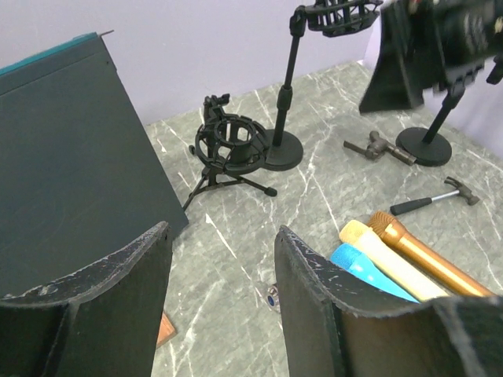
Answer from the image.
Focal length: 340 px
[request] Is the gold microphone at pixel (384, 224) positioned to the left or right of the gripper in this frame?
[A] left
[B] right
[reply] B
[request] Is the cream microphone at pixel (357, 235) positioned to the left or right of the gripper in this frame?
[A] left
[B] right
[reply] B
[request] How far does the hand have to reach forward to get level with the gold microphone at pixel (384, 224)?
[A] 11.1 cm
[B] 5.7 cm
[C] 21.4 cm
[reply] C
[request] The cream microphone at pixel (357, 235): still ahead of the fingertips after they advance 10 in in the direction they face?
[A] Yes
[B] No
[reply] B
